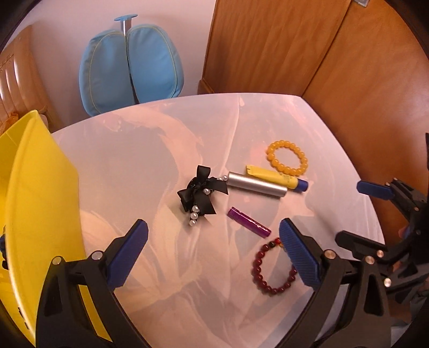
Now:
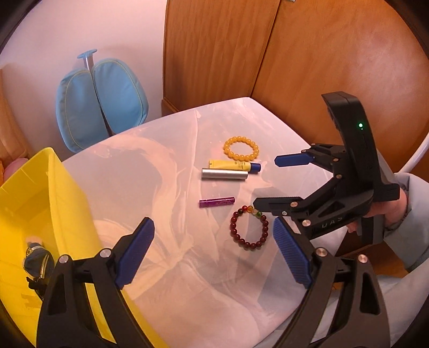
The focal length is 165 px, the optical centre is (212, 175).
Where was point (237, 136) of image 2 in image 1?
[285, 141]
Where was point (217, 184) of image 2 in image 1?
[251, 199]
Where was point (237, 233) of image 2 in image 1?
[260, 273]
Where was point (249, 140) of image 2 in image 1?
[298, 149]
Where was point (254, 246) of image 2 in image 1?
[274, 292]
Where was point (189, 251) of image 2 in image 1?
[192, 283]
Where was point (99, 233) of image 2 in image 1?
[83, 229]
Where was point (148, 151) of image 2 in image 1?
[168, 134]
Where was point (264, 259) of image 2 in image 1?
[280, 307]
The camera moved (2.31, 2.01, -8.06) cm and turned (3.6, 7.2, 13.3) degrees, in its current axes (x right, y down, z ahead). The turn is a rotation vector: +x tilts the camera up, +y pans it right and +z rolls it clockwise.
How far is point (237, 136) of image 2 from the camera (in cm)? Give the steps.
Match in image 1: (285, 141)
Lens distortion: too large to triangulate
Estimated depth ≈ 37.8 cm
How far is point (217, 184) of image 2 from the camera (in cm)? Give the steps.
Match in image 1: (251, 199)
Lens distortion: small
Corrected for the turn = (251, 199) rotated by (-3.6, -7.2, -13.3) degrees = (236, 202)
Disparity in x = 236 − 217 = 19 px
Pixels from centre = 236 − 212 = 24 px
Depth = (focal length × move right − pixels from centre × move ahead) / disparity = (165 × 2.31 − 24 × (-8.06)) / 19 = (381.15 − (-193.44)) / 19 = 574.59 / 19 = 30.2 cm
